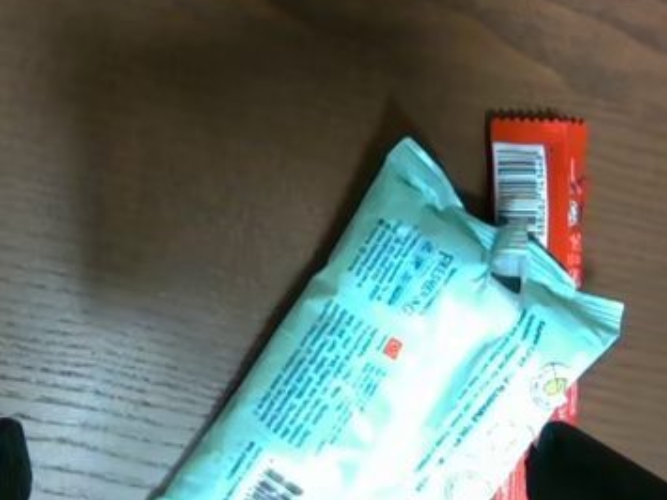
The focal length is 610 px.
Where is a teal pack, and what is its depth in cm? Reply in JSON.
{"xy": [401, 391], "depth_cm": 16.3}
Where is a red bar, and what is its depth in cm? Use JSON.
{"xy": [543, 222], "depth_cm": 17.8}
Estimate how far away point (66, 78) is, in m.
0.166
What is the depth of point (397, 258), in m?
0.162
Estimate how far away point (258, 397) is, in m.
0.170
